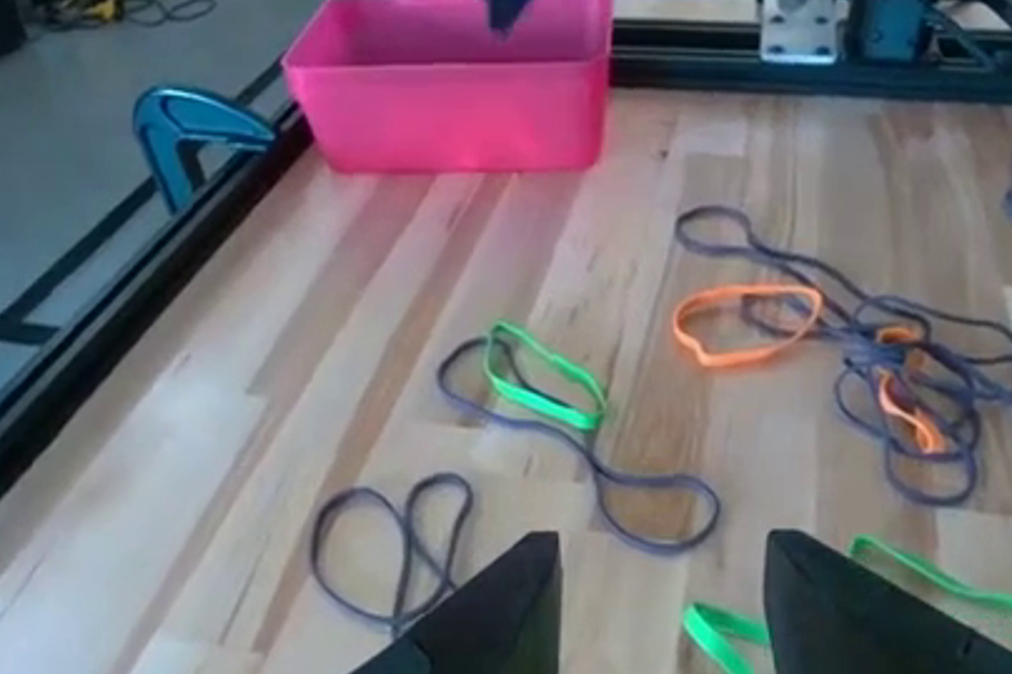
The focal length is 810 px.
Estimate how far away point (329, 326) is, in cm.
38.8
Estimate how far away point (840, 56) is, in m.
0.534
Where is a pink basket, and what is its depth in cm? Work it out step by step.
Position in the image: (434, 96)
Edge pixels: (289, 83), (607, 76)
Apparent span = sqrt((607 - 289)^2 + (83 - 76)^2) = 318 px
Real span: about 17.5 cm
Depth = focal length * real span / apparent span = 810 * 17.5 / 318 = 44.6 cm
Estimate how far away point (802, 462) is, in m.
0.319
